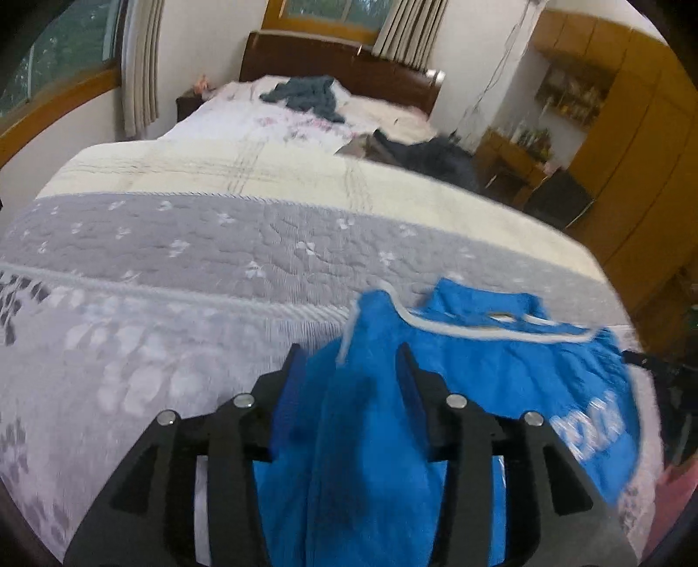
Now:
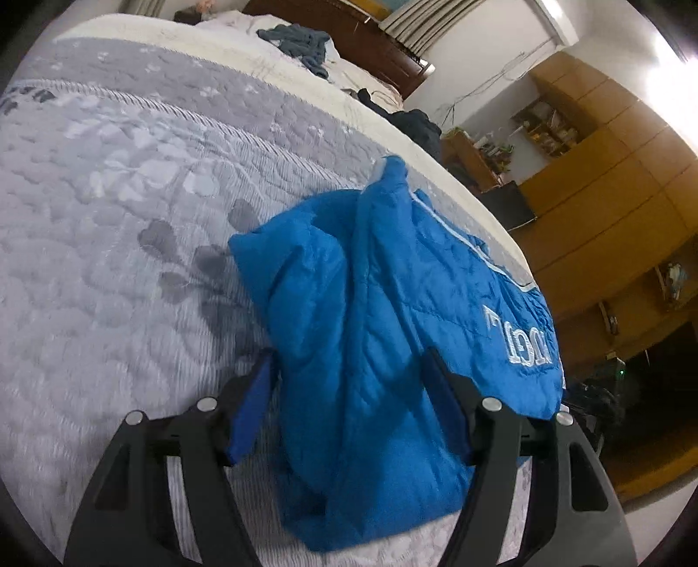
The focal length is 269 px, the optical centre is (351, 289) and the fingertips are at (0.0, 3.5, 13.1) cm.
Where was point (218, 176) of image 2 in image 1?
[199, 371]
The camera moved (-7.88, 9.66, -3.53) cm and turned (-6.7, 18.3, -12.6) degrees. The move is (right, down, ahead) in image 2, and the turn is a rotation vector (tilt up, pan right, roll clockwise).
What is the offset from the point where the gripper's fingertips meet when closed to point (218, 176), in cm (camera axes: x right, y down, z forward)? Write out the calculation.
Same point in image 1: (199, 371)
Lens distortion: too large to triangulate
Depth by eye ≈ 16.8 cm
Right of the camera ≈ -9.8 cm
Down from the camera ≈ -8.3 cm
From the fingertips = (right, down, depth) - fingertips = (-9.8, -8.3, 16.8) - (0.0, 3.5, 13.1) = (-9.8, -11.8, 3.7) cm
Between the fingers? no
